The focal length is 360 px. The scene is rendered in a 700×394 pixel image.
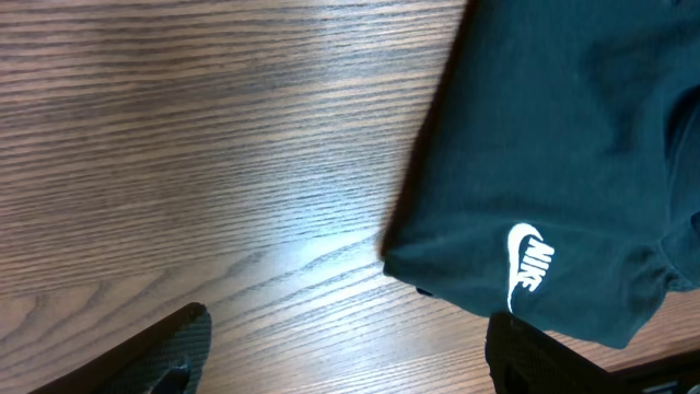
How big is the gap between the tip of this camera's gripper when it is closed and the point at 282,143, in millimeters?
97

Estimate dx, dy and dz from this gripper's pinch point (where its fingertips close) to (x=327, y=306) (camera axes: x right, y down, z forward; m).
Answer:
(-0.014, 0.033, 0.123)

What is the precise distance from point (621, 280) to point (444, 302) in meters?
0.104

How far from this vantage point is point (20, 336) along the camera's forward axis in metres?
0.190

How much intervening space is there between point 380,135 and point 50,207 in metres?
0.156

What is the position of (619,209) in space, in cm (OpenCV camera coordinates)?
(14.7, 0.6, 19.3)

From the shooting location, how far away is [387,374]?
26.1 centimetres

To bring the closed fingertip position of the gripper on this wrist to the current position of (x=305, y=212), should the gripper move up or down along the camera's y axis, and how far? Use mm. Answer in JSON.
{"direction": "up", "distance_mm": 26}

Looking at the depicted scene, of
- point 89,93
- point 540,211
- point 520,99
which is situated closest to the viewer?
point 89,93

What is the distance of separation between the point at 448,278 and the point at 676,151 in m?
0.139

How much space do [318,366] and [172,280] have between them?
115 mm

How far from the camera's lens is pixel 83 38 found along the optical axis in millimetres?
133

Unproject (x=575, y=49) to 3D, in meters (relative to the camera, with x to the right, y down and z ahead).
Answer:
(0.103, -0.068, 0.161)

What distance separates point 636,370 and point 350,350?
0.892 ft

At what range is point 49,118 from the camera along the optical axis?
0.472 ft

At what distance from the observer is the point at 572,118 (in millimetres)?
173

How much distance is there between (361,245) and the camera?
0.201 meters

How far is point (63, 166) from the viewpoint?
154 millimetres

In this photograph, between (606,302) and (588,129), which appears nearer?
(588,129)

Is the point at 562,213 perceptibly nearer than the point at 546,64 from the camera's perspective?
No

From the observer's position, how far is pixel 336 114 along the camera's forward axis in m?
0.164

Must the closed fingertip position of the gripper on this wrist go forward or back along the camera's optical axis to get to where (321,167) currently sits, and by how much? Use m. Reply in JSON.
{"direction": "forward", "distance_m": 0.080}

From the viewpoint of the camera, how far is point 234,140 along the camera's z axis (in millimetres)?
161

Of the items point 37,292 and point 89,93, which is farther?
point 37,292

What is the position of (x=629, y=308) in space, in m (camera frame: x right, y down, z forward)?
(0.169, 0.067, 0.214)

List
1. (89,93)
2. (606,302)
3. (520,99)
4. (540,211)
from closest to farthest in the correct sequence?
(89,93) → (520,99) → (540,211) → (606,302)

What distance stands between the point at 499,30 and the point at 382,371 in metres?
0.229
